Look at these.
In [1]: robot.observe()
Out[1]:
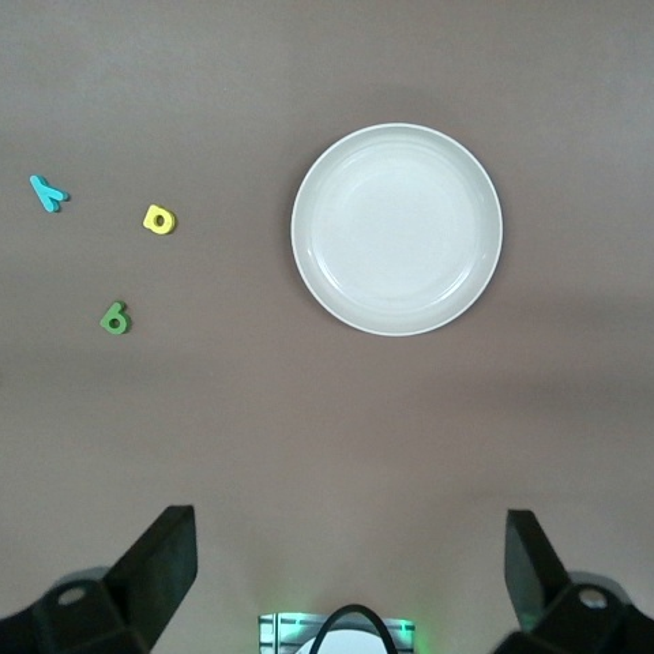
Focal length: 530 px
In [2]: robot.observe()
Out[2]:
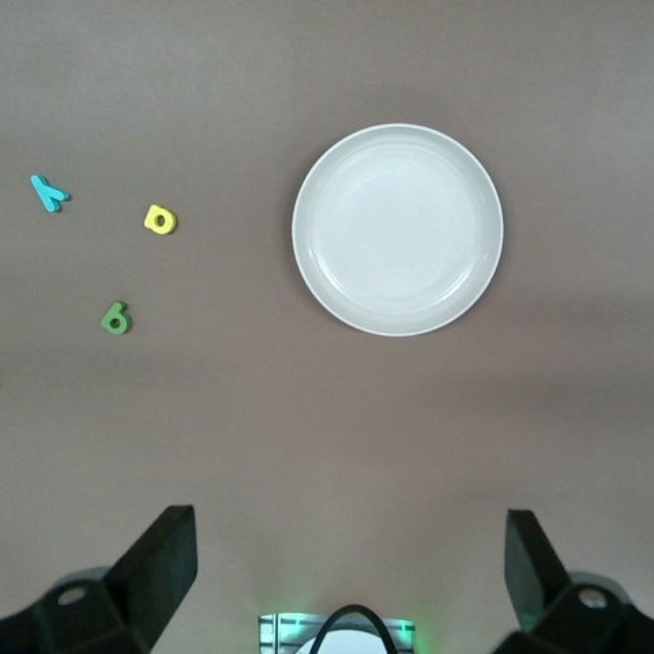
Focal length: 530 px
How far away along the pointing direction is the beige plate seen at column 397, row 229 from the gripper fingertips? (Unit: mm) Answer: 366
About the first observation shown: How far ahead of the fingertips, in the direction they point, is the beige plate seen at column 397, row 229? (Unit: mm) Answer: 366
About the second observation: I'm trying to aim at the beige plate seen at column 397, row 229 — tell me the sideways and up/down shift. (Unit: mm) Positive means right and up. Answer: (21, 115)
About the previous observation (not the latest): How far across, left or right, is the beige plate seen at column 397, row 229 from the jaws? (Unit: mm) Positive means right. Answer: 21
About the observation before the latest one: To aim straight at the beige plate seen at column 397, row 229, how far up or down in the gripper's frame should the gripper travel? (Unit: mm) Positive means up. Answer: 115
